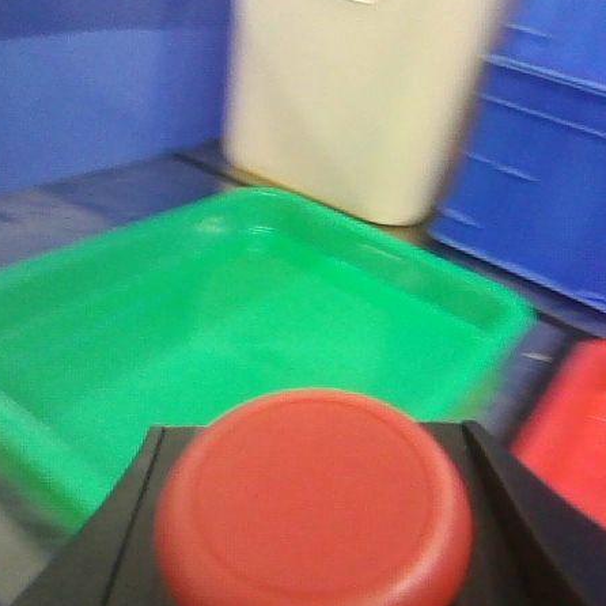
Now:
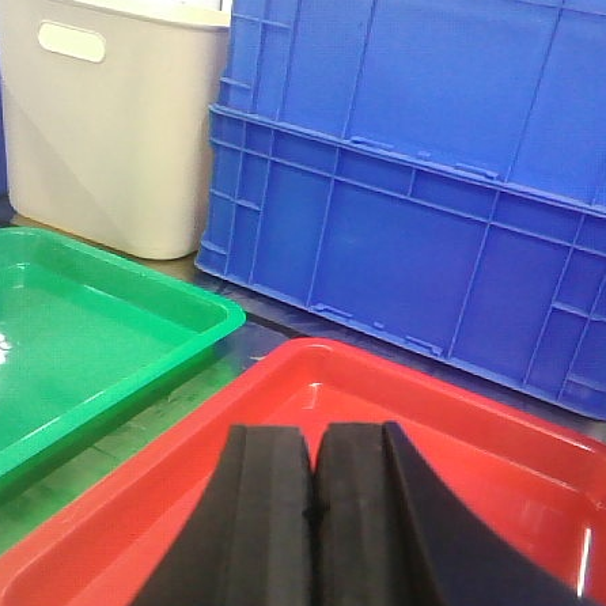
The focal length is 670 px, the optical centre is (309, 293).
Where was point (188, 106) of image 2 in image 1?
[459, 56]
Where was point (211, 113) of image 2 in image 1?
[485, 64]
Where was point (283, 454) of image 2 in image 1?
on the gripper
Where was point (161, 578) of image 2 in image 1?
on the gripper
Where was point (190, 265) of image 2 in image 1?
[423, 233]
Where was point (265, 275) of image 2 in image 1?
[525, 253]
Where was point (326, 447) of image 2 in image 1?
on the gripper
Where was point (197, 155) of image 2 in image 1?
[455, 112]
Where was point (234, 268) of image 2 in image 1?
[486, 243]
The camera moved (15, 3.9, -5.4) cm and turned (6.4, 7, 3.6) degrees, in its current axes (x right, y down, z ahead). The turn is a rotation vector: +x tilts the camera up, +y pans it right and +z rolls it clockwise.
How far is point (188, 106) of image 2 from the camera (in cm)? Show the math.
Same point in image 1: (459, 56)
Lens distortion: small
Without the rotation = (459, 56) rotated by (-6.4, -7, -3.6) degrees = (359, 135)
Disparity in x = 359 − 188 = 171 px
Pixels from centre = 359 − 309 = 50 px
Depth = (focal length × move right − pixels from centre × move ahead) ÷ disparity = (670 × 15 − 50 × (-5.4)) ÷ 171 = (10050 − (-270)) ÷ 171 = 10320 ÷ 171 = 60.4 cm
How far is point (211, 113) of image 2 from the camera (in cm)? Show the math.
Same point in image 1: (485, 64)
Lens distortion: small
Without the rotation = (485, 64) rotated by (-6.4, -7, -3.6) degrees = (384, 142)
Disparity in x = 384 − 211 = 173 px
Pixels from centre = 384 − 309 = 75 px
Depth = (focal length × move right − pixels from centre × move ahead) ÷ disparity = (670 × 15 − 75 × (-5.4)) ÷ 173 = (10050 − (-405)) ÷ 173 = 10455 ÷ 173 = 60.4 cm
